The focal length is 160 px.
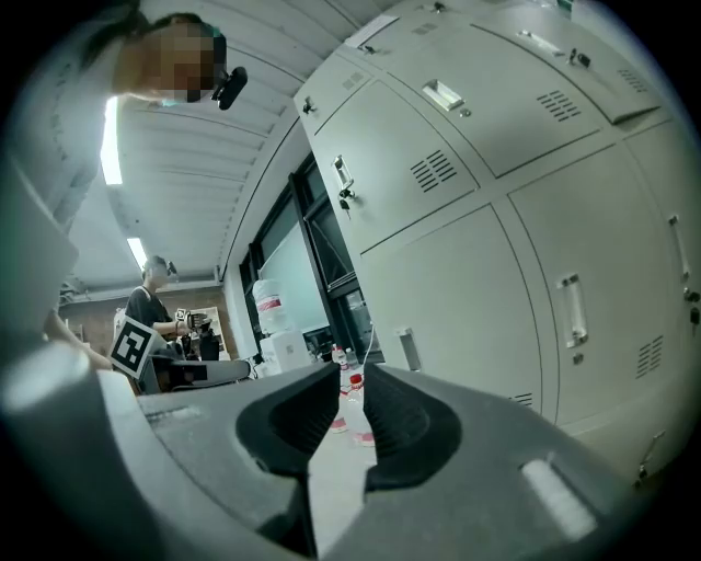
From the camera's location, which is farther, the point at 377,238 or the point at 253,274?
the point at 253,274

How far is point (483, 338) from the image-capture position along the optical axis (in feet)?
0.718

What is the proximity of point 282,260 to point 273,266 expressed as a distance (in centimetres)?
31.9

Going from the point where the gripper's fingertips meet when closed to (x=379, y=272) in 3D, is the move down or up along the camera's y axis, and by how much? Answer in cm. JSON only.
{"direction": "up", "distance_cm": 7.0}

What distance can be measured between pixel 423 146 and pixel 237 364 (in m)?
0.479

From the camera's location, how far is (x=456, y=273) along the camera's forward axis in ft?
0.803

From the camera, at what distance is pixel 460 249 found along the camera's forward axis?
0.237m

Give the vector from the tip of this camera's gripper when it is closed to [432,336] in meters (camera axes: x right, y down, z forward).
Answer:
(0.156, 0.050, 0.170)

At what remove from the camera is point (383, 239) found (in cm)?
32.7

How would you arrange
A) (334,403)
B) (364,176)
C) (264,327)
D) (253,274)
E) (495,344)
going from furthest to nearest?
1. (253,274)
2. (264,327)
3. (364,176)
4. (495,344)
5. (334,403)

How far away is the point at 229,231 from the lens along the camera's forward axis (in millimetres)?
2640

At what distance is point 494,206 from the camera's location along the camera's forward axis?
194mm

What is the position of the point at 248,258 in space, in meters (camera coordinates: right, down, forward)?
(-2.254, -0.495, 3.295)

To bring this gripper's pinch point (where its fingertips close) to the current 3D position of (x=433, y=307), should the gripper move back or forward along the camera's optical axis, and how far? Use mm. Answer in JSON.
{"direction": "forward", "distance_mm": 167}

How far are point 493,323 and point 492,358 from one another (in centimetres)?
6.1

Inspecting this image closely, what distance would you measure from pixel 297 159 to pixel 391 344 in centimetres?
214.8

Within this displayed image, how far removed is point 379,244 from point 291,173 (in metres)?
2.071

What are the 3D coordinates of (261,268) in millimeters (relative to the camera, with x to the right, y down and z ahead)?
(-1595, -206, 2748)

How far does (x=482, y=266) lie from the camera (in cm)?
21.7

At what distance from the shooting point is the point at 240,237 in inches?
102.72

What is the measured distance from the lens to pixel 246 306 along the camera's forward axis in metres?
3.286

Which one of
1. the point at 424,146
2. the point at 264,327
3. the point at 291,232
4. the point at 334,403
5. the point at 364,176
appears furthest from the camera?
the point at 291,232

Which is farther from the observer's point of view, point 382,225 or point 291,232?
point 291,232

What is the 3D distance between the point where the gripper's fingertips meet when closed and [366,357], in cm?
140.2

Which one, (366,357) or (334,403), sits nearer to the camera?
(334,403)

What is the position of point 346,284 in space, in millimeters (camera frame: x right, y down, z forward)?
(-33, 32, 1374)

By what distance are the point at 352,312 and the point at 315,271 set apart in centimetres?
53.1
